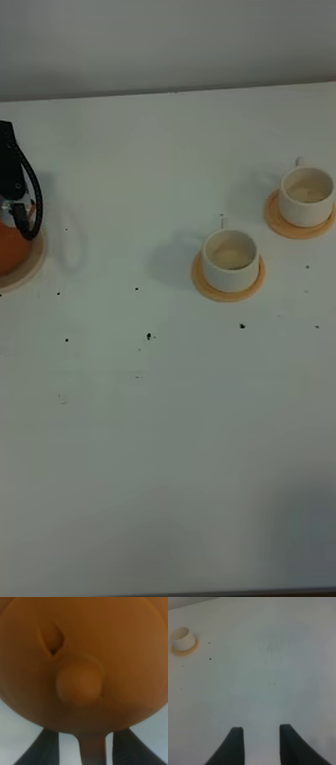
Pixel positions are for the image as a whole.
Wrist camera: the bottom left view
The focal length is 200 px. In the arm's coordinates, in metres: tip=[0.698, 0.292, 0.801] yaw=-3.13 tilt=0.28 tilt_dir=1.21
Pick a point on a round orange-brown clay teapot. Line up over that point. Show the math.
Round orange-brown clay teapot: pixel (80, 638)
Going straight down, the gripper lands at: (92, 679)
Error right in the picture ≈ -0.006 m
Error up in the picture ≈ 0.064 m
Picture right, in the arm's axes = (cos(yaw), sin(yaw)) = (cos(-3.13), sin(-3.13)) = (-1.000, -0.012)
Picture up, in the arm's axes = (-sin(yaw), cos(yaw)) = (0.012, -1.000)
Move = error right × picture right + error up × picture up = -0.006 × (-1.000, -0.012) + 0.064 × (0.012, -1.000) = (0.007, -0.064) m
Target = tip + move = (0.698, 0.292) + (0.007, -0.064) = (0.705, 0.228) m
Length of the move = √(0.007² + (-0.064)²) = 0.064 m
Lined up to begin with (within 0.02 m)? 0.064 ≥ 0.02, so no
